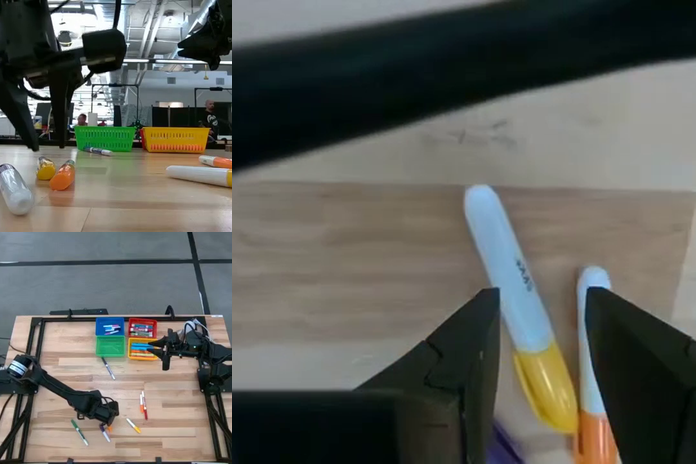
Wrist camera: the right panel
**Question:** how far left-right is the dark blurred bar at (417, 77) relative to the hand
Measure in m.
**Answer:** 0.033 m to the left

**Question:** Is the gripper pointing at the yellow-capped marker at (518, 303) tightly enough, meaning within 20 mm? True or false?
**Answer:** True

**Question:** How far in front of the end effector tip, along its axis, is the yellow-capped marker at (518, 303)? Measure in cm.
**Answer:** ~0.9 cm

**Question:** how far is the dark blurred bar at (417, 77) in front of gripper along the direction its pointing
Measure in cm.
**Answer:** ~1.3 cm

